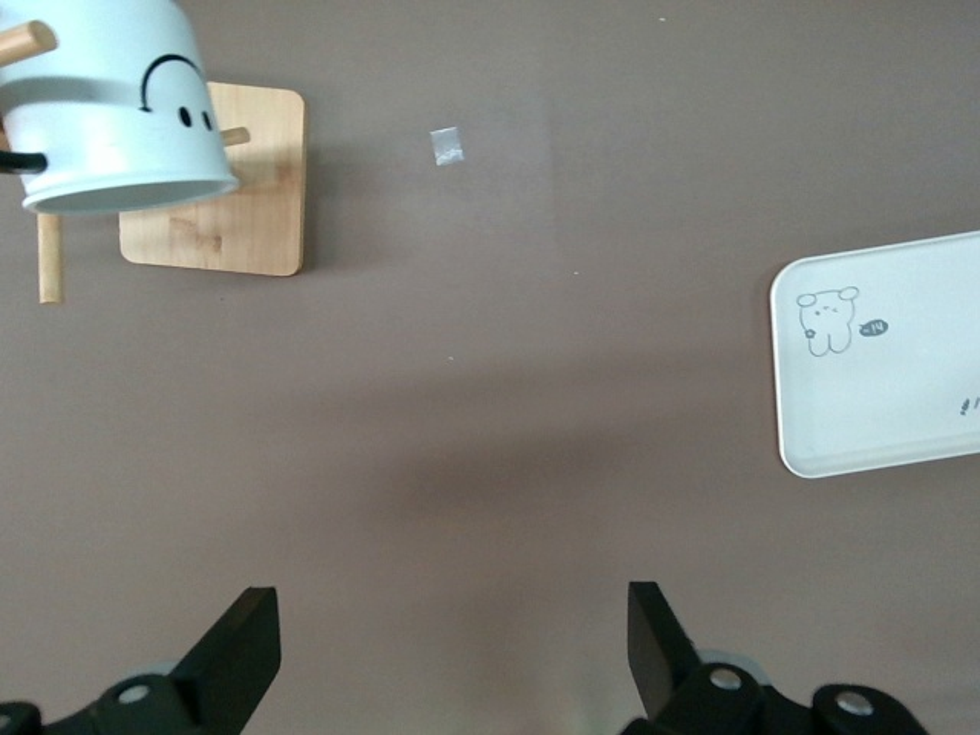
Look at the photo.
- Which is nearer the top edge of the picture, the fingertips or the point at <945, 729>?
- The fingertips.
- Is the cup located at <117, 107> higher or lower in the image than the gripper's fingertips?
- Higher.
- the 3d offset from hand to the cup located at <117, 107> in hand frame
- Left: 15.3 cm, up: 16.9 cm, forward: 10.5 cm.
